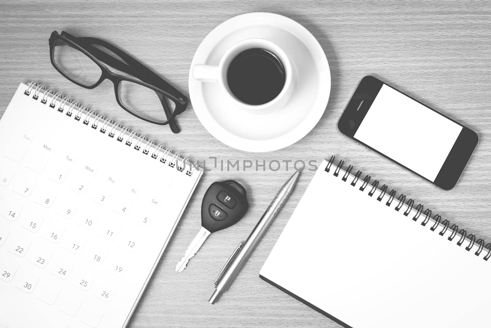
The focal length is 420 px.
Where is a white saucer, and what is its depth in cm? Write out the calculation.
Location: (257, 121)
Opposite edges: (226, 144), (301, 25)
Size in pixels = sqrt((301 - 226)^2 + (144 - 25)^2) = 141 px
True size ≈ 11.5 cm
Distance = focal length * true size / size in pixels = 420 * 11.5 / 141 = 34.3 cm
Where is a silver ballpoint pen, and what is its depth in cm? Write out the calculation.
Location: (252, 240)
Opposite edges: (210, 302), (301, 169)
Size in pixels = sqrt((301 - 210)^2 + (302 - 169)^2) = 161 px
True size ≈ 13.9 cm
Distance = focal length * true size / size in pixels = 420 * 13.9 / 161 = 36.3 cm
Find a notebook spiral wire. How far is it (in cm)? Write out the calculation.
Location: (109, 127)
Opposite edges: (28, 86), (196, 169)
Size in pixels = sqrt((196 - 28)^2 + (169 - 86)^2) = 187 px
True size ≈ 17.0 cm
Distance = focal length * true size / size in pixels = 420 * 17.0 / 187 = 38.2 cm
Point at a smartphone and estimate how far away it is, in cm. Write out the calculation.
Location: (407, 132)
Opposite edges: (349, 100), (466, 164)
Size in pixels = sqrt((466 - 349)^2 + (164 - 100)^2) = 133 px
True size ≈ 11.4 cm
Distance = focal length * true size / size in pixels = 420 * 11.4 / 133 = 36.0 cm
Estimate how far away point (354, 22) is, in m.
0.368
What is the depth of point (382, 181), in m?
0.369
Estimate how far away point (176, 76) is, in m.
0.382
